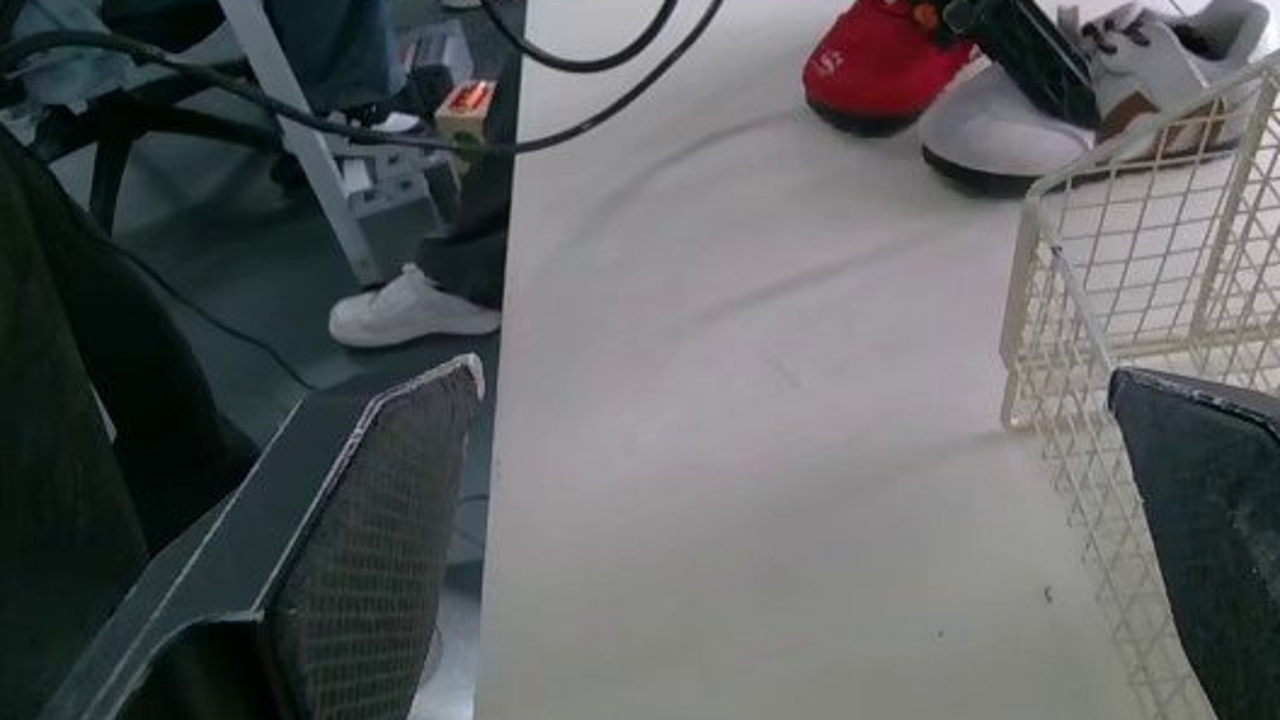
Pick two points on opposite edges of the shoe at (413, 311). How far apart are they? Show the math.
Real span ~ 11.0 cm
Opposite edges: (408, 265), (417, 337)
Span in pixels = sqrt((417 - 408)**2 + (337 - 265)**2) = 73 px
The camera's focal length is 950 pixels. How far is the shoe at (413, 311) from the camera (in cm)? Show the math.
Depth = focal length * real span / span in pixels = 950 * 11.0 / 73 = 143.2 cm
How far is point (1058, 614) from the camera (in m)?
0.309
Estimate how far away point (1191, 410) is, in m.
0.086
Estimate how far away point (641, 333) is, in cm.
41.4
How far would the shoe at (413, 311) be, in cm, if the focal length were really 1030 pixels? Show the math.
Depth = focal length * real span / span in pixels = 1030 * 11.0 / 73 = 155.2 cm
